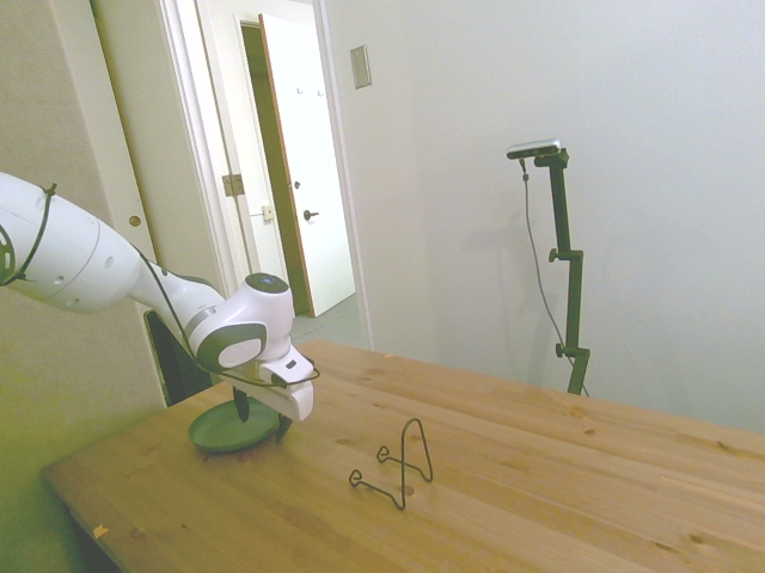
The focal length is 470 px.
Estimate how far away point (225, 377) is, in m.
0.88
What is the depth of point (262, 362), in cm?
77.7
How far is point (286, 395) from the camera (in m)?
0.82
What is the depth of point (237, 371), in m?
0.86
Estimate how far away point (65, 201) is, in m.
0.49
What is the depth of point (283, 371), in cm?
78.5
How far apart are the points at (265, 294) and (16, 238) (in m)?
0.33
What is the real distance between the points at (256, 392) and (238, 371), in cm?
5.0
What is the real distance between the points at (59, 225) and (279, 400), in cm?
47.0
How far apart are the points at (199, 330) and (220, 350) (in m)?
0.04
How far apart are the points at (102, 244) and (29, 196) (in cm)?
7.8
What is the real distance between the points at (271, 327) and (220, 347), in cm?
9.2
